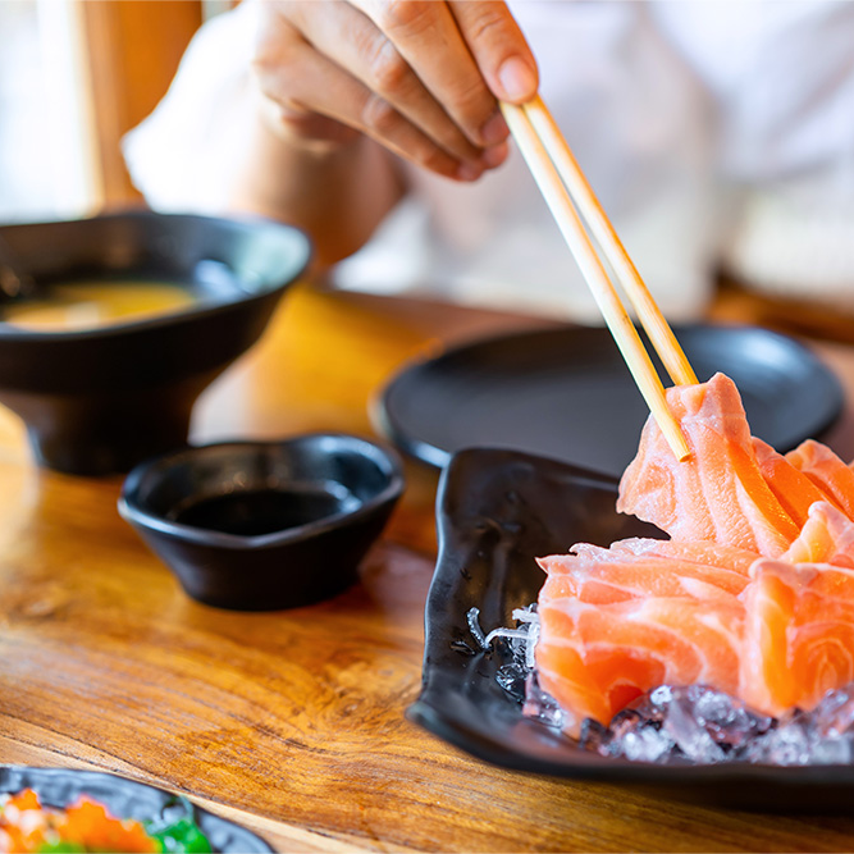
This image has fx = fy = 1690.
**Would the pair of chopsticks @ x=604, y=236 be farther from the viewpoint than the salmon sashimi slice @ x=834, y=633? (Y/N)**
Y.

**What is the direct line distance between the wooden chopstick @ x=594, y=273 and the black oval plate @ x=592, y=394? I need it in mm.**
Around 204 mm.

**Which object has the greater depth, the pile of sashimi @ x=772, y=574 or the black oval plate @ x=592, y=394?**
The black oval plate.

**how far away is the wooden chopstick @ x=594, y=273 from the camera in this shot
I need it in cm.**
Around 53.4 cm.

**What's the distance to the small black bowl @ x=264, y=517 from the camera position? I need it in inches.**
Around 23.6 in.

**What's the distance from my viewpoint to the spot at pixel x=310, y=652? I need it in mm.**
Around 548 mm.

